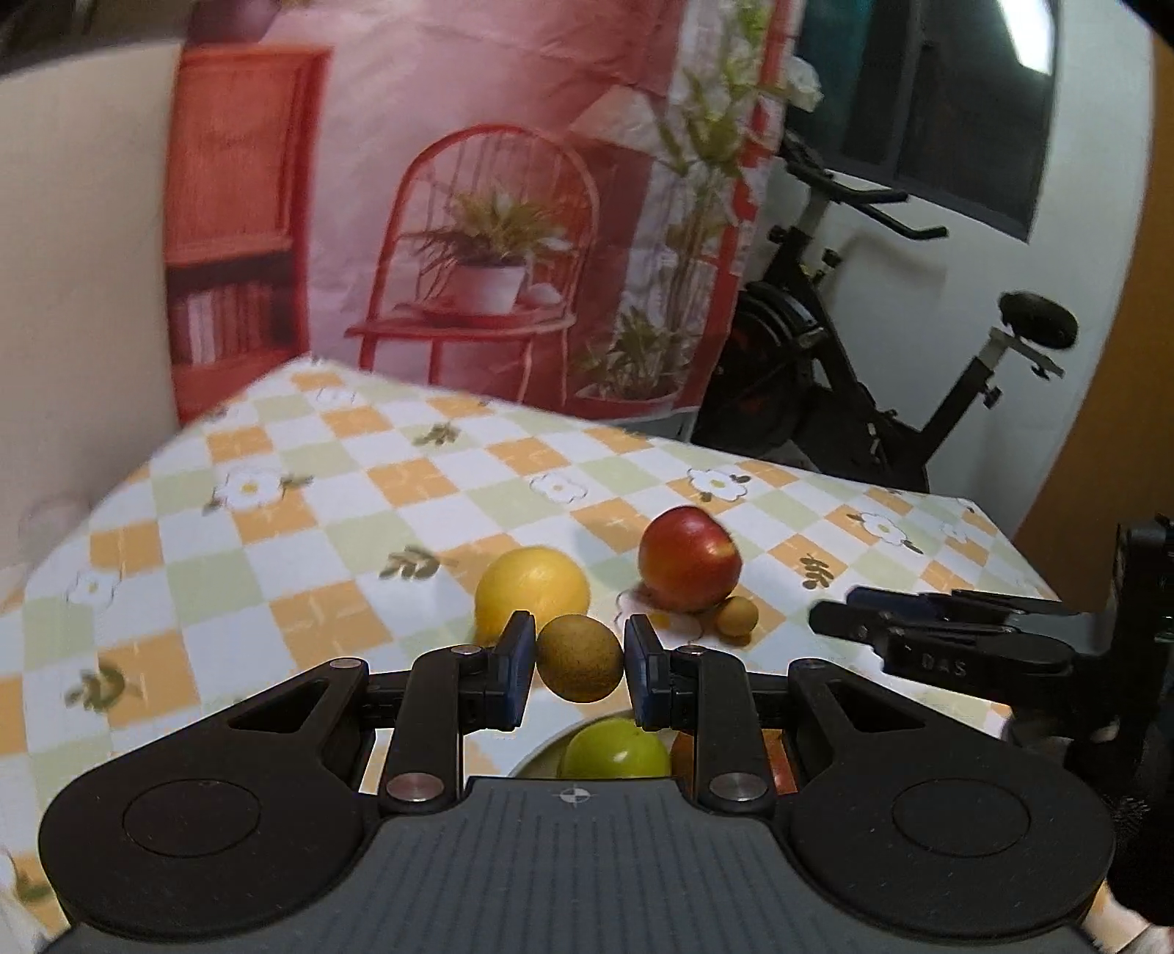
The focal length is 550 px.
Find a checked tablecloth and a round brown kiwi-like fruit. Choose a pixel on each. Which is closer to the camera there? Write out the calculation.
Checked tablecloth: pixel (309, 529), depth ≈ 32.6 cm
Round brown kiwi-like fruit: pixel (580, 659), depth ≈ 13.8 cm
Depths: 13.8 < 32.6
Closer to the camera: round brown kiwi-like fruit
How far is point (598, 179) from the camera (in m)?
0.878
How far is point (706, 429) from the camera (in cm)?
154.9
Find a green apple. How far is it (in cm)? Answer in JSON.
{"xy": [613, 749], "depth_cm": 19.2}
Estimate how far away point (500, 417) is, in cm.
51.7
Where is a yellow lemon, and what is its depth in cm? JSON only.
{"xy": [533, 591], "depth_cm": 25.8}
